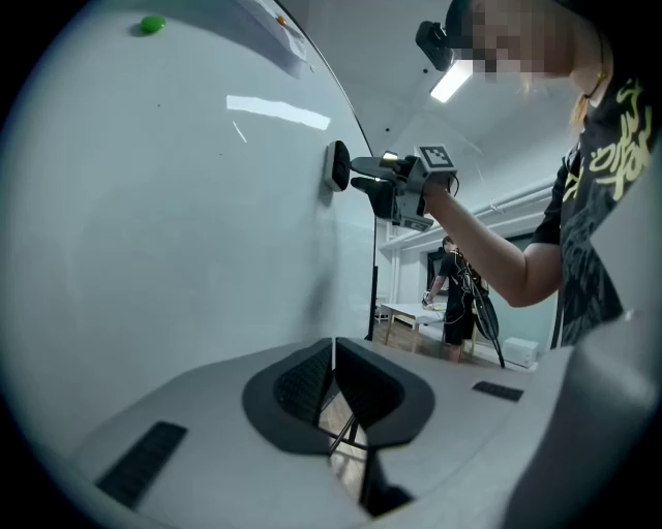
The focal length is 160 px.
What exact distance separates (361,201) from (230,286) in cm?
50.1

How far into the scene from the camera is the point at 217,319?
0.13 meters

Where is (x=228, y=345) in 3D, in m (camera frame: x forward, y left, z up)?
(0.134, 0.109, -0.087)

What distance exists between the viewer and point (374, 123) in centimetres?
195.9

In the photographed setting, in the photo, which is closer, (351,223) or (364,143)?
(351,223)

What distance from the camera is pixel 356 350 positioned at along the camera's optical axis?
87 millimetres

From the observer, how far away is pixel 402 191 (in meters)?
0.26

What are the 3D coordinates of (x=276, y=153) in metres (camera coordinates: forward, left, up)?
(0.189, 0.079, 0.157)

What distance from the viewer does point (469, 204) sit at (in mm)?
1987

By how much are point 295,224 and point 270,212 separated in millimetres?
50

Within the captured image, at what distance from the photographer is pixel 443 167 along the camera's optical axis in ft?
0.70

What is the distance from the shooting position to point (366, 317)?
600mm

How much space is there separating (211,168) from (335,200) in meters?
0.27

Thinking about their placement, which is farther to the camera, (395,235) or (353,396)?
(395,235)

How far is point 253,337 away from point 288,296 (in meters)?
0.07

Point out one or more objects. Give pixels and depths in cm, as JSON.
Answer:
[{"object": "eraser", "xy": [336, 166], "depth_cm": 28.4}]

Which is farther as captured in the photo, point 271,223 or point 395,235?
point 395,235

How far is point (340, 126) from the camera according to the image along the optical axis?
0.37m
